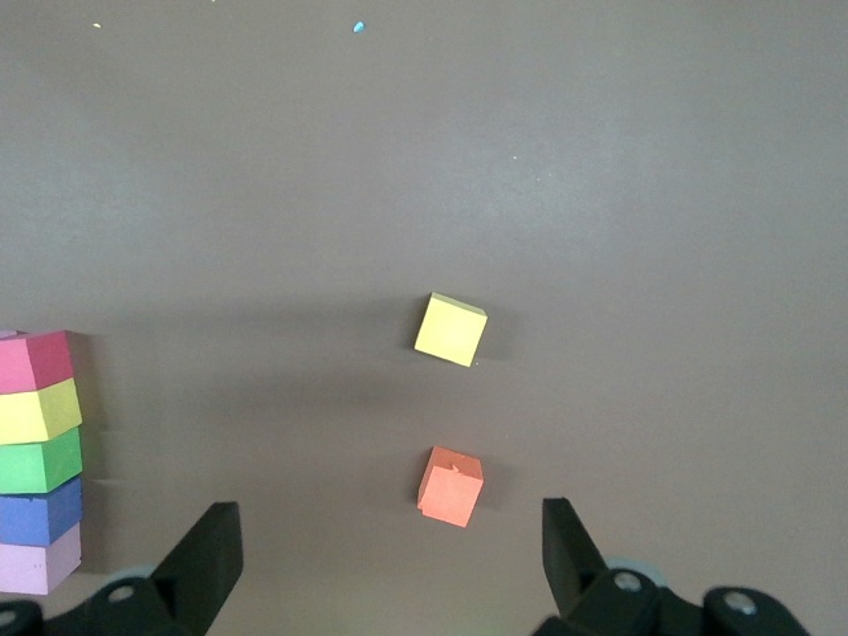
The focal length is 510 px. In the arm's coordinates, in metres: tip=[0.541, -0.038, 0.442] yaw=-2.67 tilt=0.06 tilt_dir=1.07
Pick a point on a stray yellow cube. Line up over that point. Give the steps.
Stray yellow cube: pixel (452, 327)
Where the gripper would land: (431, 322)
Gap right in the image ≈ 0.022 m
Gap up in the image ≈ -0.006 m
Image right, in the arm's axes = (cos(yaw), sin(yaw)) = (cos(-2.67), sin(-2.67)) = (-0.891, -0.454)
Image up, in the arm's axes = (-sin(yaw), cos(yaw)) = (0.454, -0.891)
Move = gap right × image right + gap up × image up = 0.022 × (-0.891, -0.454) + (-0.006) × (0.454, -0.891) = (-0.022, -0.005) m
New position = tip + move = (0.541, -0.038) + (-0.022, -0.005) = (0.519, -0.043) m
Distance to move = √((-0.022)² + (-0.005)²) = 0.023 m
Lined up before the move (within 0.02 m)? 0.023 ≥ 0.02, so no
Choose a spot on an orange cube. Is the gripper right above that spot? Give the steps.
Orange cube: pixel (452, 482)
Where the gripper would land: (431, 322)
Gap right in the image ≈ 0.022 m
Gap up in the image ≈ -0.182 m
Image right, in the arm's axes = (cos(yaw), sin(yaw)) = (cos(-2.67), sin(-2.67)) = (-0.891, -0.454)
Image up, in the arm's axes = (-sin(yaw), cos(yaw)) = (0.454, -0.891)
Move = gap right × image right + gap up × image up = 0.022 × (-0.891, -0.454) + (-0.182) × (0.454, -0.891) = (-0.102, 0.152) m
New position = tip + move = (0.541, -0.038) + (-0.102, 0.152) = (0.439, 0.114) m
Distance to move = √((-0.102)² + 0.152²) = 0.183 m
Lined up (within 0.02 m)? 0.183 ≥ 0.02, so no
